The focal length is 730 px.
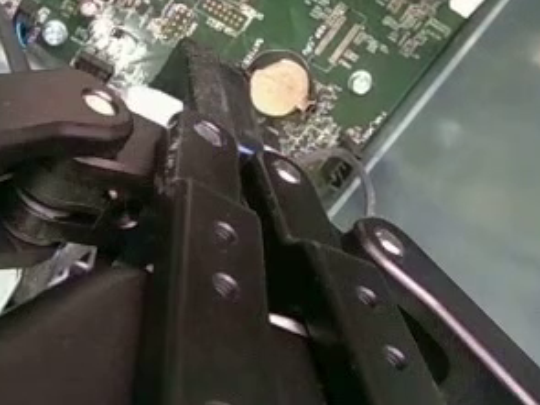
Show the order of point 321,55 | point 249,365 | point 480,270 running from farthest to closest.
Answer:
point 321,55
point 480,270
point 249,365

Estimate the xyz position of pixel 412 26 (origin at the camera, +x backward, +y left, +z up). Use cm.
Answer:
(-24.0, -4.6, 5.7)

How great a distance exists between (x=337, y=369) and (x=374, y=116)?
0.17 metres

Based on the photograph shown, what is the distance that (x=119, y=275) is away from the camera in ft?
0.28

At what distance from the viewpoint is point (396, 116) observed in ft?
0.83

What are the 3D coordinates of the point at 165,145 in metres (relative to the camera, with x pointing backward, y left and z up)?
(-0.120, 0.017, 0.009)

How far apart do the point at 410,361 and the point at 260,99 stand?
0.16m

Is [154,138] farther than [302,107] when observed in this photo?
No

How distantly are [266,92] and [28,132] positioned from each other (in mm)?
149

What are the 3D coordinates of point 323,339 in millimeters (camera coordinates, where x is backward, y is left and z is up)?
(-94, -6, -17)

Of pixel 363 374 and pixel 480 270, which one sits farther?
pixel 480 270

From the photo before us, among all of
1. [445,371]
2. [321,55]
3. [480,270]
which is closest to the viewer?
[445,371]

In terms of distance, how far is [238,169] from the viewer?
12.3 cm

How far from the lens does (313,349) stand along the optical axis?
0.313 feet

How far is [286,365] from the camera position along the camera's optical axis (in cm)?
9.0

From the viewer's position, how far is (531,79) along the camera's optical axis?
0.678 ft

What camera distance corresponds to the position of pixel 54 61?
227mm

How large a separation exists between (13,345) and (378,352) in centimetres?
4.3

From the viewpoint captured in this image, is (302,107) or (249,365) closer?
(249,365)

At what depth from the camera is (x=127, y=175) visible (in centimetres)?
11.1

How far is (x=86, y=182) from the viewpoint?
0.357ft

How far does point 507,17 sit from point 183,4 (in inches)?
3.87

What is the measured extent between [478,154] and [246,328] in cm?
14.7
